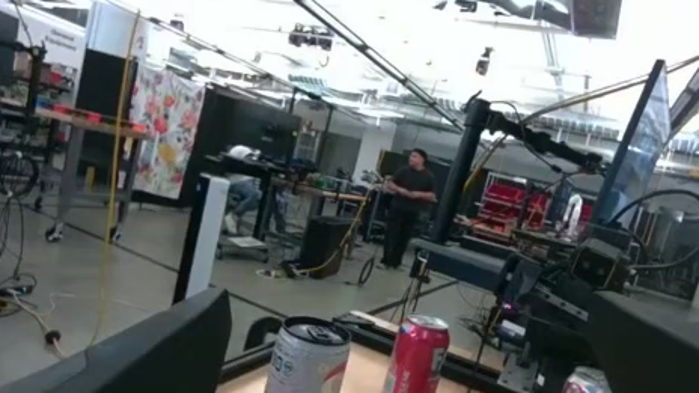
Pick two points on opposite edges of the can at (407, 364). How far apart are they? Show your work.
True size ≈ 6.3 cm
Edges: (390, 360), (439, 373)
Apparent size = √((439 − 390)² + (373 − 360)²) = 51 px
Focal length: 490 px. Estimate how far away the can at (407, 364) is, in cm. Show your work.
Distance = focal length × true size / apparent size = 490 × 6.3 / 51 = 60.5 cm
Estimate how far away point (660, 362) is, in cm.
8.5
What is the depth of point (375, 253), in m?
5.21
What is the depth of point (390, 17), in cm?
496.6
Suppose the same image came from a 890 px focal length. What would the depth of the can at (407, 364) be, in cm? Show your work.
Distance = focal length × true size / apparent size = 890 × 6.3 / 51 = 109.9 cm
